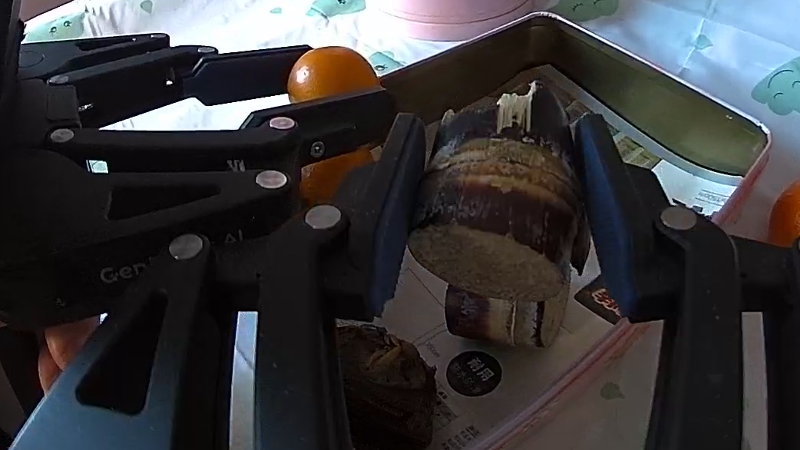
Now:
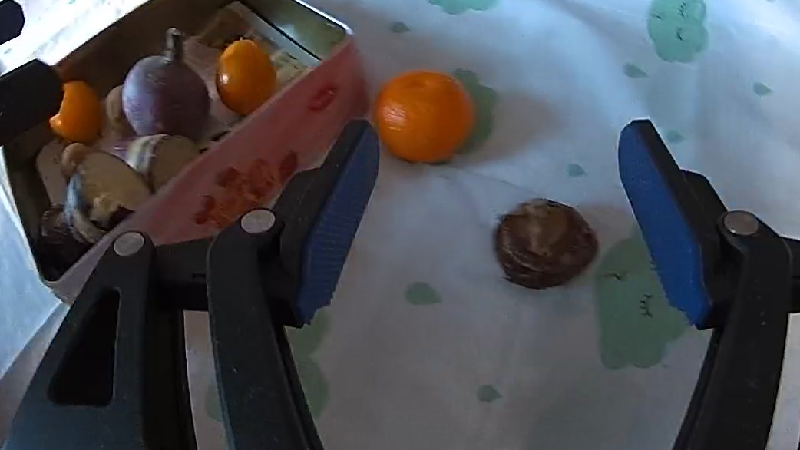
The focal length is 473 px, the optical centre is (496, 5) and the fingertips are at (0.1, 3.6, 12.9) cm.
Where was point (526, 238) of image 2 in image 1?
out of view
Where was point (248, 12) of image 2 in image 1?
[566, 80]
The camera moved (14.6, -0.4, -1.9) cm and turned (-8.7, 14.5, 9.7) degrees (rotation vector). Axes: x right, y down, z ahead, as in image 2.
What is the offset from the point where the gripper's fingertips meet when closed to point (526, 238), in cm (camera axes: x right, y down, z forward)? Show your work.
In image 1: out of view, so can't triangulate
Estimated depth ≈ 16.4 cm
Right of the camera ≈ 1.1 cm
Down from the camera ≈ 8.9 cm
From the fingertips = (right, down, depth) − fingertips = (1.1, 8.9, 16.4) − (0.1, 3.6, 12.9) = (1.0, 5.3, 3.5) cm
If I closed now, would that point be between the fingertips? no
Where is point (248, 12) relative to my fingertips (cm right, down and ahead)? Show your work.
In image 1: (566, 80)
Lens distortion: too large to triangulate
Estimated depth ≈ 29.7 cm
Right of the camera ≈ -17.3 cm
Down from the camera ≈ 0.5 cm
From the fingertips = (right, down, depth) − fingertips = (-17.3, 0.5, 29.7) − (0.1, 3.6, 12.9) = (-17.4, -3.1, 16.8) cm
If I closed now, would that point be between the fingertips? no
